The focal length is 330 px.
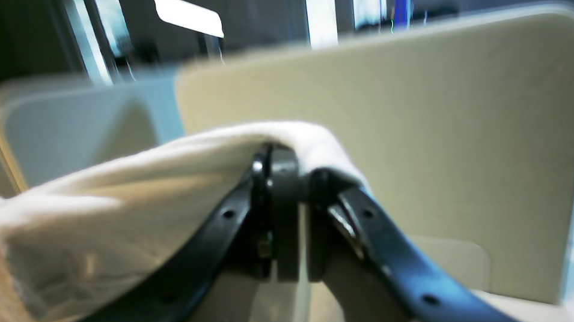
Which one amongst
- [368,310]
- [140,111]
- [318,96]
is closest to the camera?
[368,310]

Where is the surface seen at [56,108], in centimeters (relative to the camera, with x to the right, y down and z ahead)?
(-40.7, -9.2, 62.8)

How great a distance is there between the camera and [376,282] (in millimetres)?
63

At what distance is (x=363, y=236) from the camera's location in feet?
0.24

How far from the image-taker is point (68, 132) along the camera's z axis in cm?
64.4

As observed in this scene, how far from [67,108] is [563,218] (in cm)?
85.7

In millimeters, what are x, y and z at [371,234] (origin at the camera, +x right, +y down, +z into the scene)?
(19, 17, 72)

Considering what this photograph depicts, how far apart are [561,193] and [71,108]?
834 millimetres

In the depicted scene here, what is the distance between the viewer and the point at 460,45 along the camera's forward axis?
426mm

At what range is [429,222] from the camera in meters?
0.56

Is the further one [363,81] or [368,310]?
[363,81]

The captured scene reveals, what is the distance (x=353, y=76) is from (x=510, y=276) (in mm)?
436

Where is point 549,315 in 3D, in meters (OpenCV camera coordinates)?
(0.437, 0.257, 0.494)

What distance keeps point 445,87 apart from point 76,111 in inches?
25.36

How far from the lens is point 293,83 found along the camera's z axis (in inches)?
21.94

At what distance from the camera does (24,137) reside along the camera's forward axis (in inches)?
23.20

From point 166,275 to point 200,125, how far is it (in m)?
0.64

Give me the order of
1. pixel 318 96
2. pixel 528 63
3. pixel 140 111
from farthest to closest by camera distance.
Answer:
pixel 140 111 → pixel 318 96 → pixel 528 63

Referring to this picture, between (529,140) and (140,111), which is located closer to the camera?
(529,140)

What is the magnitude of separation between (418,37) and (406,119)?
0.388ft

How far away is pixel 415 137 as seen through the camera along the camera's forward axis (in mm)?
505

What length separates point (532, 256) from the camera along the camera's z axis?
50.1cm
